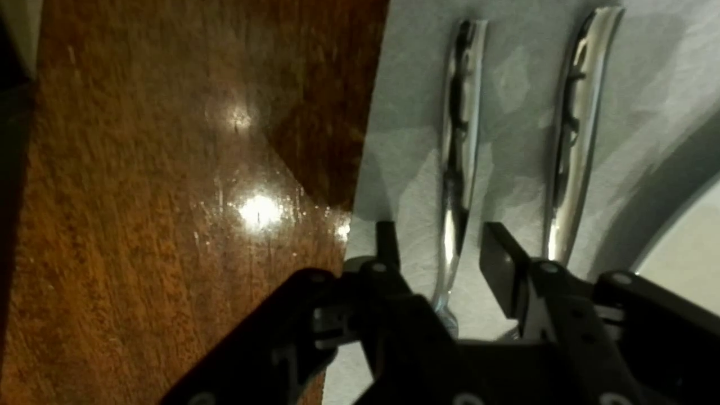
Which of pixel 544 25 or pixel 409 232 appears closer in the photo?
pixel 544 25

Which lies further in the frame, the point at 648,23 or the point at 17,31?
the point at 648,23

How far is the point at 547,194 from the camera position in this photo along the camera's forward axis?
0.17 metres

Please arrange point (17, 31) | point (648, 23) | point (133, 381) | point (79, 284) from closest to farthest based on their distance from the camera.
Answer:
point (17, 31) < point (648, 23) < point (79, 284) < point (133, 381)

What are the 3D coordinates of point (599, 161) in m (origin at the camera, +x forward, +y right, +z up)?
(0.168, 0.096, 0.017)

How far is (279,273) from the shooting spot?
17.5 centimetres

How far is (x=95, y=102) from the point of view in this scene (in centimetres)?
13.6

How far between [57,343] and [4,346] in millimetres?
21

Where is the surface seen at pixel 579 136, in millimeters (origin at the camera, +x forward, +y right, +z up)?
(160, 83, 26)

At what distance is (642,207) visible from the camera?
18.1cm

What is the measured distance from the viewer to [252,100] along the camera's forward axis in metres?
0.14

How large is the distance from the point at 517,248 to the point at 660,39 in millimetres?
92

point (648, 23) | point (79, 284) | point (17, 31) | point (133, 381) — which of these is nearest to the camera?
point (17, 31)

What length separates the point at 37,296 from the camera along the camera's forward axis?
166 mm

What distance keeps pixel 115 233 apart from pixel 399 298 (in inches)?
4.65

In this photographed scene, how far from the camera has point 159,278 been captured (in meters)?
0.17

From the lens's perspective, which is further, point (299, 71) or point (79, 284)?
point (79, 284)

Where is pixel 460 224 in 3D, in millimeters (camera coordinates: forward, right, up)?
(167, 39, -8)

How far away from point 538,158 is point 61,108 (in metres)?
0.17

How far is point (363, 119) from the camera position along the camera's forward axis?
0.15 meters

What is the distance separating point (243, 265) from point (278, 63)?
0.271 feet

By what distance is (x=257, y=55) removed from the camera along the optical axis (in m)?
0.14

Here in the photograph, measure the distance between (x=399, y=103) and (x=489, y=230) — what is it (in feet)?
0.20
